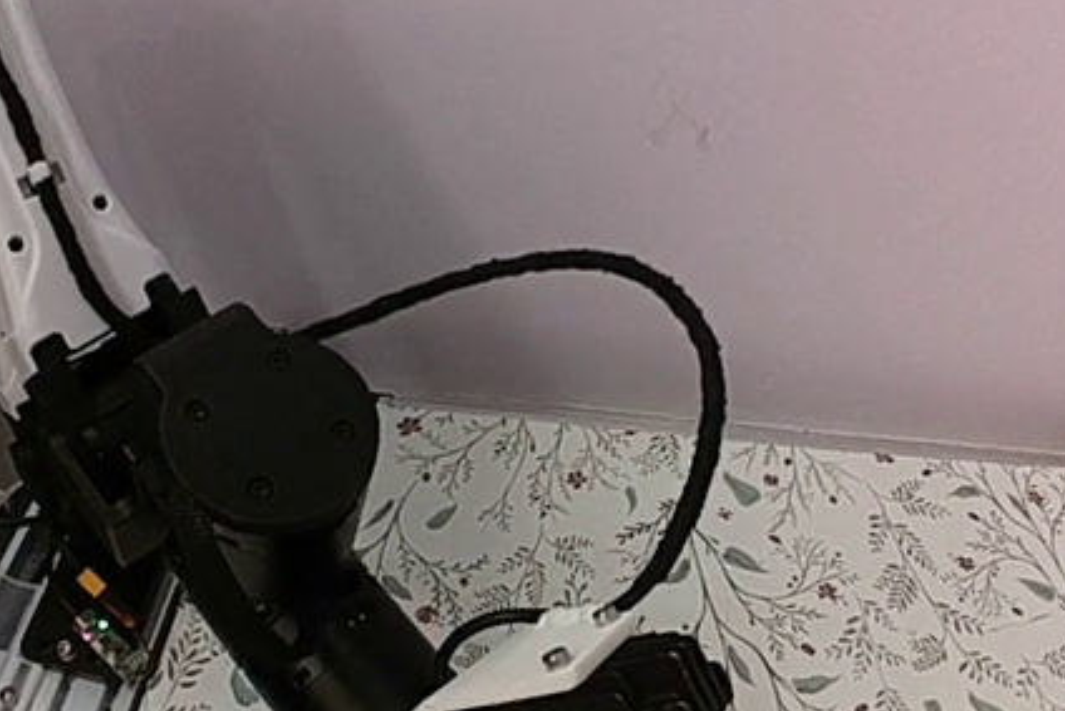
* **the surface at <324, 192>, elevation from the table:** 12.8 centimeters.
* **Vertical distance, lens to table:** 43.2 centimeters.
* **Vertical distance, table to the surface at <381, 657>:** 19.5 centimeters.
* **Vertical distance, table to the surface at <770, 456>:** 0.0 centimeters.
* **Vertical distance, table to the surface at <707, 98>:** 22.6 centimeters.
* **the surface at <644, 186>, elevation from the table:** 15.8 centimeters.
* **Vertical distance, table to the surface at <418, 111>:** 19.6 centimeters.
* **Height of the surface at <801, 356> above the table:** 3.1 centimeters.
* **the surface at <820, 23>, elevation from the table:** 28.9 centimeters.
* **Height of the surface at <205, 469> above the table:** 27.4 centimeters.
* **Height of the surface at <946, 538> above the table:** 0.0 centimeters.
